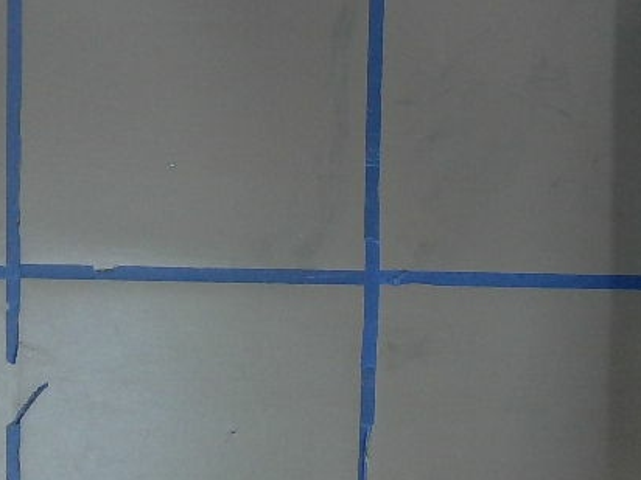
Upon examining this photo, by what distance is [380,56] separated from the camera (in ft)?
1.634

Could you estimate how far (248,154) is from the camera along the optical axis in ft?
1.645

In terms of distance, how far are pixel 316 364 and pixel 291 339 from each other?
0.024 meters

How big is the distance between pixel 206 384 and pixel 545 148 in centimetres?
28.5

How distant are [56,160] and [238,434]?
225mm

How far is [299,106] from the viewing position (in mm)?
500

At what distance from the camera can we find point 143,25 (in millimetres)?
504

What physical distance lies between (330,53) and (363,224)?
118 millimetres

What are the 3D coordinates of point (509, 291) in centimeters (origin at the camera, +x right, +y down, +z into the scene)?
(13.1, 3.5, 49.4)

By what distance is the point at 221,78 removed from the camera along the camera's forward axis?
1.648 feet

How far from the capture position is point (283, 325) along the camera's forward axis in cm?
50.0

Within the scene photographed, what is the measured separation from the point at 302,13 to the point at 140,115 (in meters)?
0.130

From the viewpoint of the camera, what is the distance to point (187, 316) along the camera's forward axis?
503 mm

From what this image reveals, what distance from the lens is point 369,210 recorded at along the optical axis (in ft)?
1.634

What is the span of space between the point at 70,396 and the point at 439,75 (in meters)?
0.337

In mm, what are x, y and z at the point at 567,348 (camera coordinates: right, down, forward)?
(171, 76, 493)

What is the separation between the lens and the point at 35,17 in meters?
0.506

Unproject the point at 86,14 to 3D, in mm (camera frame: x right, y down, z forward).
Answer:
(-157, -151, 505)
